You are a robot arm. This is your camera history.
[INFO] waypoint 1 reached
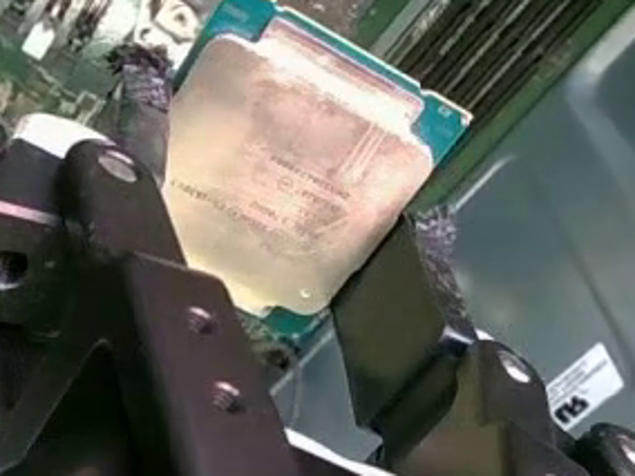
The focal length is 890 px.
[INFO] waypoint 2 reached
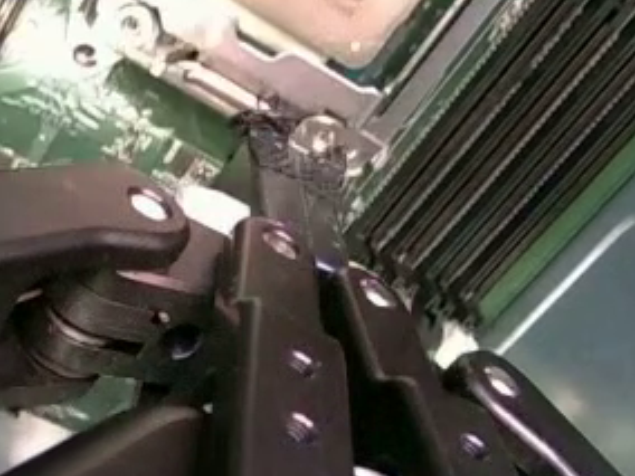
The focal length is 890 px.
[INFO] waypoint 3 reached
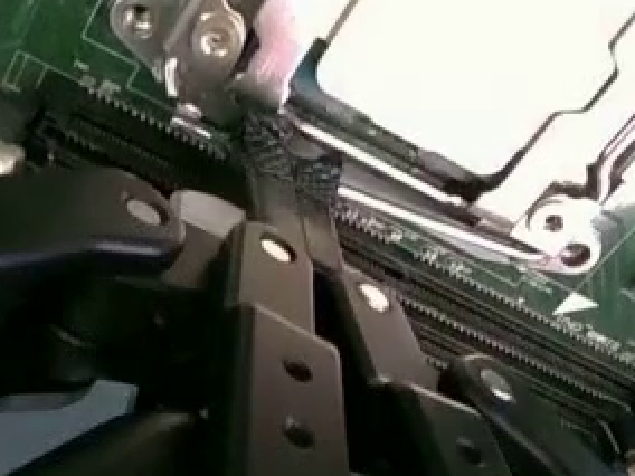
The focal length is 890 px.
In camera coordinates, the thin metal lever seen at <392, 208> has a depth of 16.7 cm.
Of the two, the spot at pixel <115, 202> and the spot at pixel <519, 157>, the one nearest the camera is the spot at pixel <115, 202>.
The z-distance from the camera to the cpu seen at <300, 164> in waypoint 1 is 14.2 cm.
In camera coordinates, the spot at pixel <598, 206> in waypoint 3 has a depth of 16.6 cm.
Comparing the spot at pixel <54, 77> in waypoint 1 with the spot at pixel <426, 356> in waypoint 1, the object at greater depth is the spot at pixel <54, 77> in waypoint 1.
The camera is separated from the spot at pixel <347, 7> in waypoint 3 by 14.1 cm.
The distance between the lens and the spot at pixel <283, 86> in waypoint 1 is 13.5 cm.
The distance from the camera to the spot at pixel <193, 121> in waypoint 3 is 15.5 cm.
